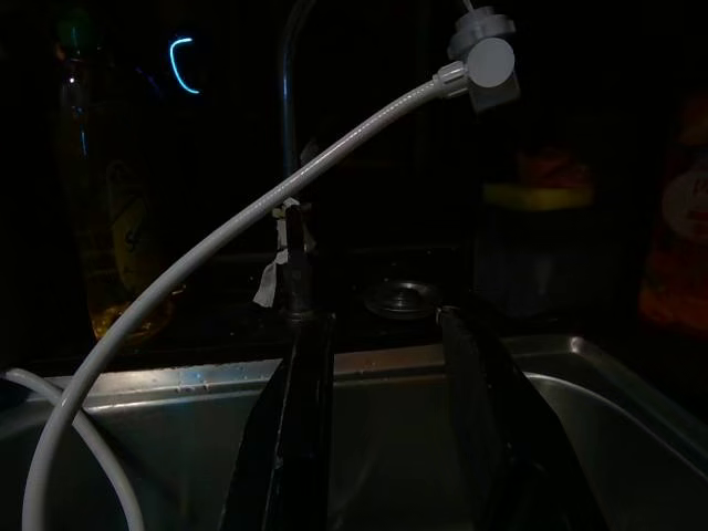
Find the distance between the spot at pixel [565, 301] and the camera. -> Close to 40.9 centimetres.
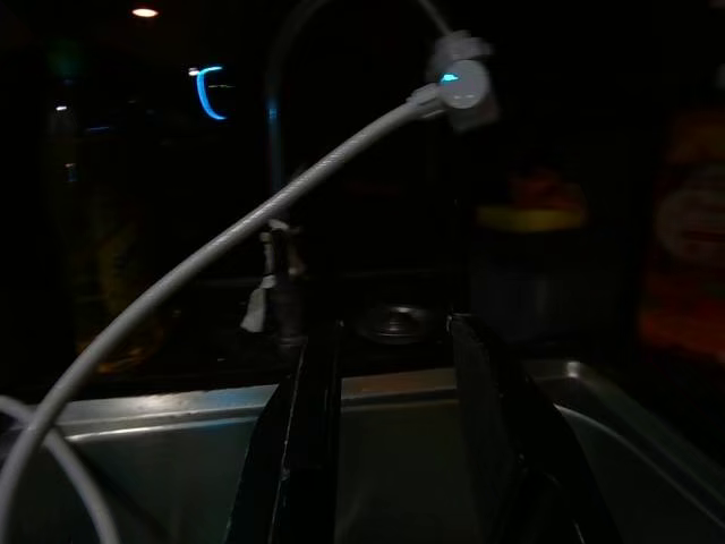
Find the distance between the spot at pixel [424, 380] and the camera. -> Close to 38.9 centimetres.
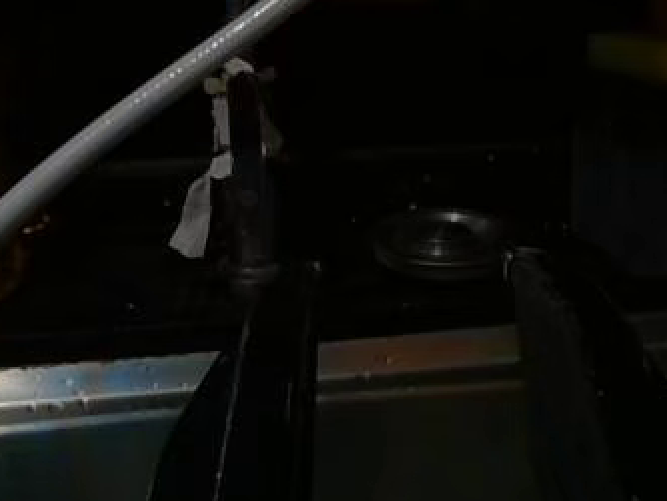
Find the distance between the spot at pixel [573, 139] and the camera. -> Close to 44.1 centimetres.
